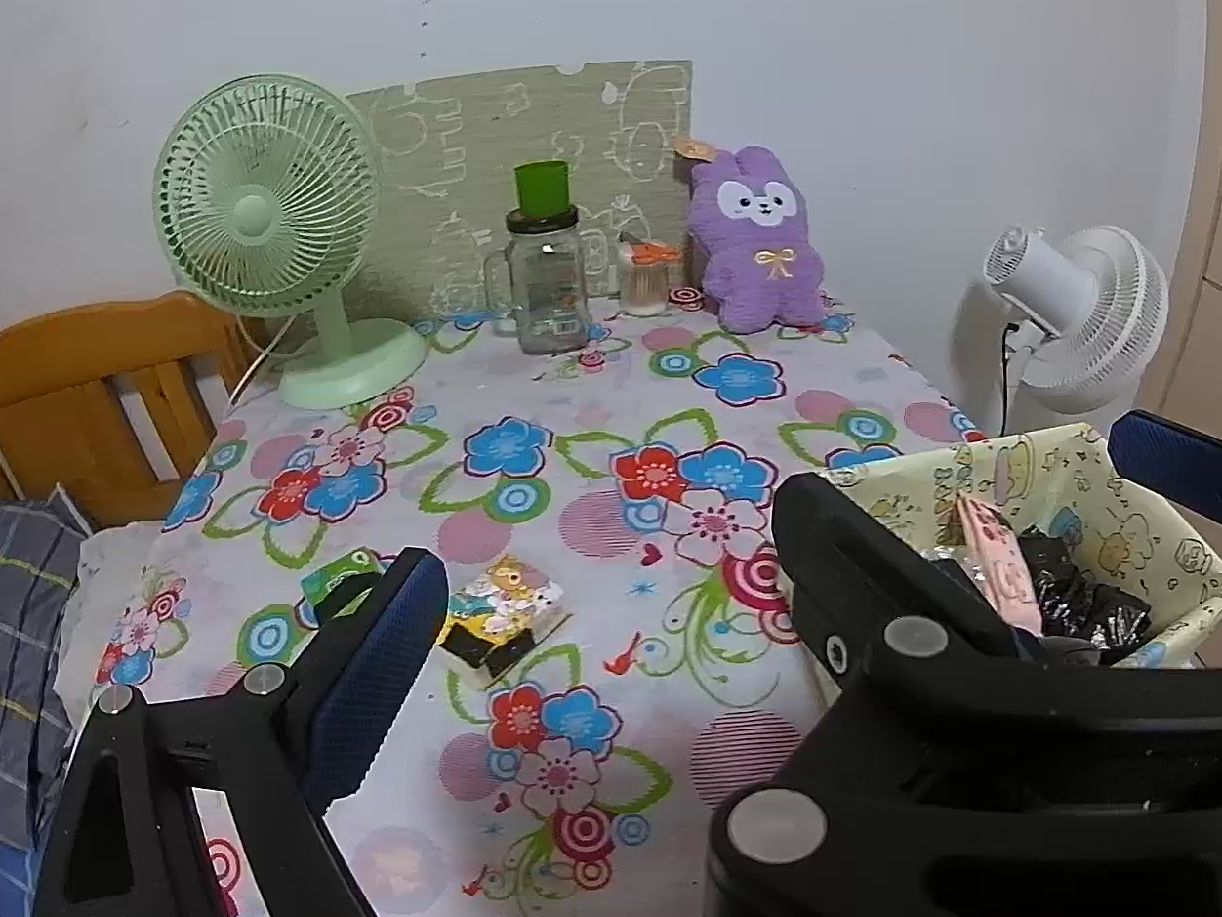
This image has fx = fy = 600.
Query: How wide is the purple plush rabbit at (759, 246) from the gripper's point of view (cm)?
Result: I'd estimate 12 centimetres.
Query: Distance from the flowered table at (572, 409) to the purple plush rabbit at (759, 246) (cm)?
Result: Estimated: 26 centimetres.
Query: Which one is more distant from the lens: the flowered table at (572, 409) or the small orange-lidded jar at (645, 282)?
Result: My answer is the small orange-lidded jar.
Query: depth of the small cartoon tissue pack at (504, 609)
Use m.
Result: I'd say 0.30 metres.
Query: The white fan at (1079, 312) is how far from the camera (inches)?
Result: The white fan at (1079, 312) sits about 27 inches away.
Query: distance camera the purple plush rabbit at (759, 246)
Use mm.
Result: About 609 millimetres.
